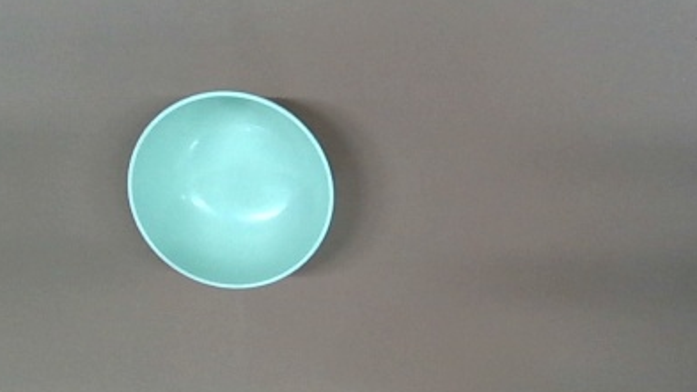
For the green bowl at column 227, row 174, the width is 13.7 cm.
